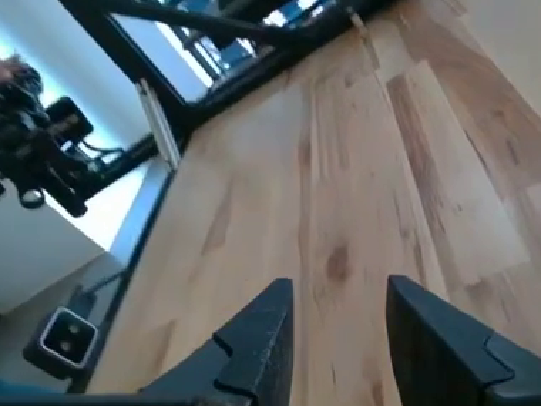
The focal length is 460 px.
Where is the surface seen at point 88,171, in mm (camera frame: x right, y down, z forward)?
(-321, -55, 839)

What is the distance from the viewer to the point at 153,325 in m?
0.404

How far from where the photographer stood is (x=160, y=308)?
1.365 feet

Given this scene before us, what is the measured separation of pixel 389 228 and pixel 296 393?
121 millimetres

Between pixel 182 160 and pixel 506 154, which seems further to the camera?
pixel 182 160

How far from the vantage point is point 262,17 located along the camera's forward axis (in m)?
1.007

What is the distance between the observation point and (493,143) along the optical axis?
0.981 ft

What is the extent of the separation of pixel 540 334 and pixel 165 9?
62.6 cm

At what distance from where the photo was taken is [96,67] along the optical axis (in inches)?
128.22

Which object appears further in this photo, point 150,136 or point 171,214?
point 150,136

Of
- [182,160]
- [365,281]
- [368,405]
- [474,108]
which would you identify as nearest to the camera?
[368,405]

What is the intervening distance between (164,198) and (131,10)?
0.883ft

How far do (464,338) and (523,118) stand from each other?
0.905ft

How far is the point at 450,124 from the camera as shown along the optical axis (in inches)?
13.47

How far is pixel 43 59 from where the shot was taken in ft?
10.375

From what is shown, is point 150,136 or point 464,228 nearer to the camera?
point 464,228

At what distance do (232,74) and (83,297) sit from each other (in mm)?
442

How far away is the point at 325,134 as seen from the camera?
46.1 centimetres

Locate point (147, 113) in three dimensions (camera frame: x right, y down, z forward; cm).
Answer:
(-18.5, -13.5, 71.4)

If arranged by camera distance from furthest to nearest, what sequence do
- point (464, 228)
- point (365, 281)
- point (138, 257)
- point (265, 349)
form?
1. point (138, 257)
2. point (365, 281)
3. point (464, 228)
4. point (265, 349)

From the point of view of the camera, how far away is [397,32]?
0.532m

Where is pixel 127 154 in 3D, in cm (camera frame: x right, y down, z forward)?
(-25.5, -8.6, 84.7)

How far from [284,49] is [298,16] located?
157 mm
